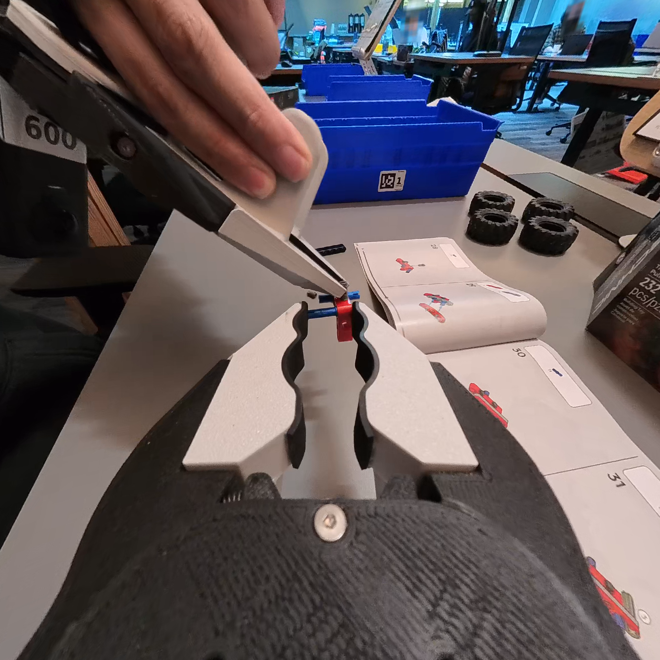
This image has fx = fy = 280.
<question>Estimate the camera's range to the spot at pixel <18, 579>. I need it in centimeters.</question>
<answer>13.4 centimeters or so.</answer>
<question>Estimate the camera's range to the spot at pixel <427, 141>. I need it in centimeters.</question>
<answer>38.8 centimeters or so.</answer>
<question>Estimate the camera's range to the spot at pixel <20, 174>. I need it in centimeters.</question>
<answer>12.4 centimeters or so.</answer>
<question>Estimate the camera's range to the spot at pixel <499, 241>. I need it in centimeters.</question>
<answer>34.8 centimeters or so.</answer>
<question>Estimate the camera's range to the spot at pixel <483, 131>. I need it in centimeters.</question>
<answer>38.6 centimeters or so.</answer>
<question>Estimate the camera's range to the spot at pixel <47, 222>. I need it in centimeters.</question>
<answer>14.0 centimeters or so.</answer>
